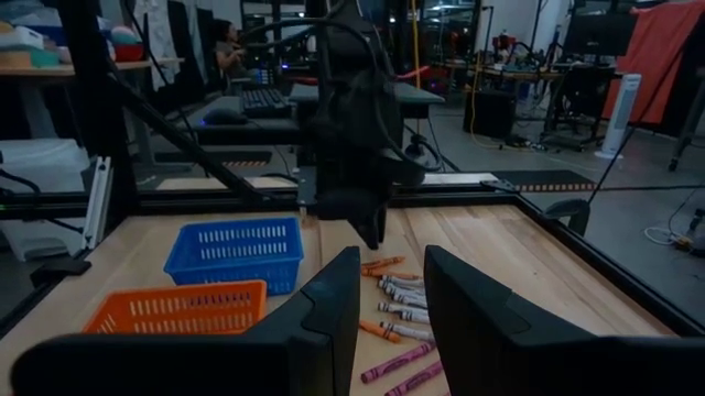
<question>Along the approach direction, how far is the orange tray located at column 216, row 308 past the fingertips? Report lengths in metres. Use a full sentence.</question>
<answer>Along the tool axis, the orange tray located at column 216, row 308 sits beyond the tool tip by 0.211 m.</answer>
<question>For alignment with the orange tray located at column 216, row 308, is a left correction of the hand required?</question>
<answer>yes</answer>
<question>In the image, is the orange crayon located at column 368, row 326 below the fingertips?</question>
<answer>Yes.</answer>
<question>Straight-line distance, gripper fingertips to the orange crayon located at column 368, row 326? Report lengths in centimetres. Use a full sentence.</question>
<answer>The distance from the fingertips to the orange crayon located at column 368, row 326 is 30.7 cm.</answer>
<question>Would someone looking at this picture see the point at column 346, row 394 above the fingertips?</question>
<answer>No.</answer>
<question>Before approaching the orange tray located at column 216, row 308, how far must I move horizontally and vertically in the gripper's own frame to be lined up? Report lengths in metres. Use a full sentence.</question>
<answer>To center the orange tray located at column 216, row 308 on the tool axis, the gripper moves 0.157 m to the left and 0.181 m down.</answer>
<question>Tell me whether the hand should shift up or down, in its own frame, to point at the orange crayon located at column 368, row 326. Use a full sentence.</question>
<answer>For pointing at the orange crayon located at column 368, row 326, the required vertical shift in the end effector's frame is down.</answer>
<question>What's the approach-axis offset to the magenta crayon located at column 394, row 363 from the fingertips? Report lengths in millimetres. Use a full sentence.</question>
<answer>Measured along the approach axis, the fingertips are short of the magenta crayon located at column 394, row 363 by 174 mm.</answer>
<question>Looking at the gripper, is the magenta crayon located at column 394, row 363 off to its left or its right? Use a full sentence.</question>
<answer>To grasp the magenta crayon located at column 394, row 363, the jaws have to slide right.</answer>
